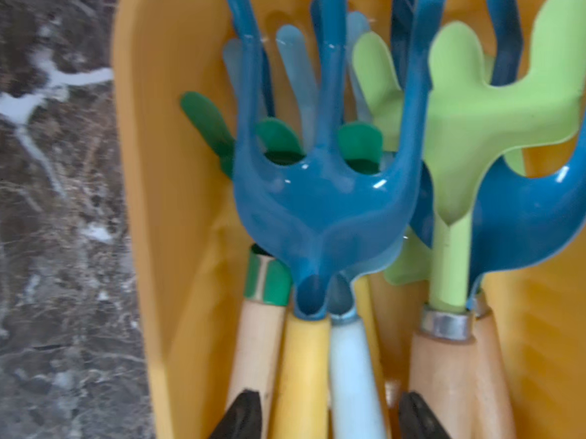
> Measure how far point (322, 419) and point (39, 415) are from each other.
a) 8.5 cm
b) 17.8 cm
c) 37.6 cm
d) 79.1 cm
b
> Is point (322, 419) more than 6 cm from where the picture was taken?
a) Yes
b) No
a
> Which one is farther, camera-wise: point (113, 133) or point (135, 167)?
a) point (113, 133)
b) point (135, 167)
a
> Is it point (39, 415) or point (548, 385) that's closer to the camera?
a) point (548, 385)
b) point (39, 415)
a
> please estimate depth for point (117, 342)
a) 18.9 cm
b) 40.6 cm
a
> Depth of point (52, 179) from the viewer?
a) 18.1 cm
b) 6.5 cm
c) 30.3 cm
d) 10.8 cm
a
